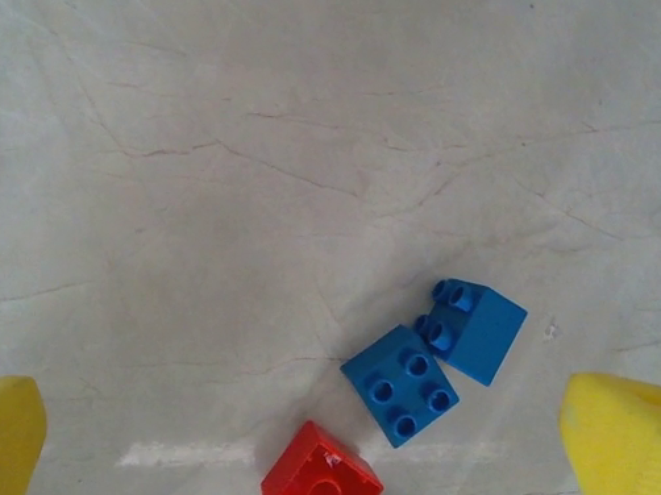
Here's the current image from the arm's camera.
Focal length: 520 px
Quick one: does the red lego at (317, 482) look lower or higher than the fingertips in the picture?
lower
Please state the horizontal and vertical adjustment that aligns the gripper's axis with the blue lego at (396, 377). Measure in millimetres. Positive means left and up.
[-37, -69]
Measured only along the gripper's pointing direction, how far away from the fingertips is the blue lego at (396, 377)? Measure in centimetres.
7.7
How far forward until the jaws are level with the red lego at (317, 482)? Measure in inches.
2.0
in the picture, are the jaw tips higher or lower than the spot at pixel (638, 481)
higher
